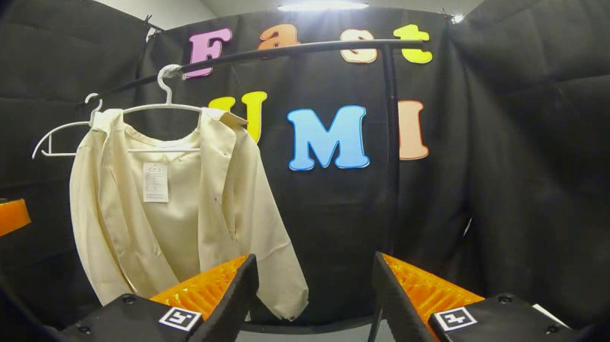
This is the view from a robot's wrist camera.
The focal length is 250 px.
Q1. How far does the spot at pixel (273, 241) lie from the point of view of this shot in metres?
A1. The camera's distance to the spot at pixel (273, 241) comes out to 0.553 m.

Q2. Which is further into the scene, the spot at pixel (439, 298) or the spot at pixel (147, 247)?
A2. Checking the spot at pixel (439, 298) against the spot at pixel (147, 247), the farther from the camera turns out to be the spot at pixel (147, 247).

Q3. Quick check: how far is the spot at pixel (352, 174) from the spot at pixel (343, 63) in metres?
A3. The distance from the spot at pixel (352, 174) to the spot at pixel (343, 63) is 0.581 m.

